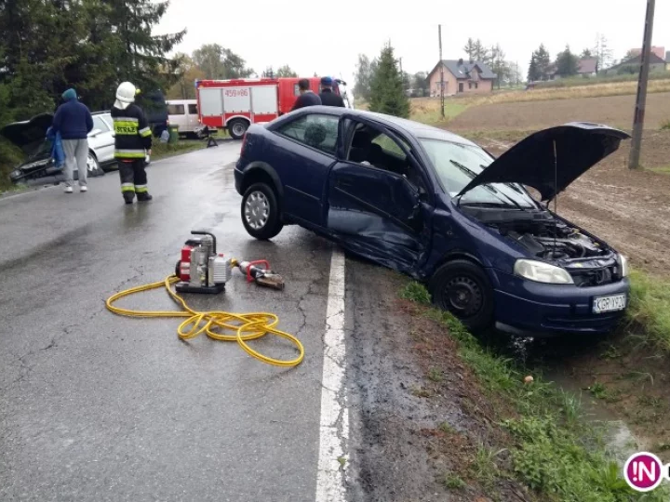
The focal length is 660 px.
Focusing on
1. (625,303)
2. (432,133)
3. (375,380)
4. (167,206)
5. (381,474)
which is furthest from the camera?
(167,206)

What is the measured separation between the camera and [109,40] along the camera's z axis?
74.1ft

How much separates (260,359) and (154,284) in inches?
76.4

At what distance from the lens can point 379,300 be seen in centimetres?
598

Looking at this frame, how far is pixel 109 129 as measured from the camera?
55.6ft

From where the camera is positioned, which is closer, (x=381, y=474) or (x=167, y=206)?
(x=381, y=474)

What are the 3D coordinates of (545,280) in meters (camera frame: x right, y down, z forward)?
(1.73, 0.24, 5.50)

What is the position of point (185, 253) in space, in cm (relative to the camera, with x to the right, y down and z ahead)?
(-133, 2, 583)

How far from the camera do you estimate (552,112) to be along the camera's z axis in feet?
165

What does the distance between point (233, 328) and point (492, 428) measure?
2052 mm

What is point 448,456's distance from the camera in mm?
3504

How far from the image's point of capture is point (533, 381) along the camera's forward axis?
223 inches

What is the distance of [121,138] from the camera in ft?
32.9

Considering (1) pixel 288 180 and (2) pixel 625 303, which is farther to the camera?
(1) pixel 288 180

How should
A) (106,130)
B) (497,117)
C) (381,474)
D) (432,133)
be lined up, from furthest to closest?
(497,117), (106,130), (432,133), (381,474)

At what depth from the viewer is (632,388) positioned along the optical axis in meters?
5.74

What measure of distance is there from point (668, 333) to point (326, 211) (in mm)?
3440

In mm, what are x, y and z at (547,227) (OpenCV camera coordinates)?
(2007, -224, 6307)

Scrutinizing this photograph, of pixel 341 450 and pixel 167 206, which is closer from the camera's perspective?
pixel 341 450

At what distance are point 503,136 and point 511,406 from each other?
28672mm

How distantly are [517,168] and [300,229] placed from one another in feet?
11.2

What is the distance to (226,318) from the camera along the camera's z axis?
520 centimetres

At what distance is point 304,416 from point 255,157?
4638 millimetres
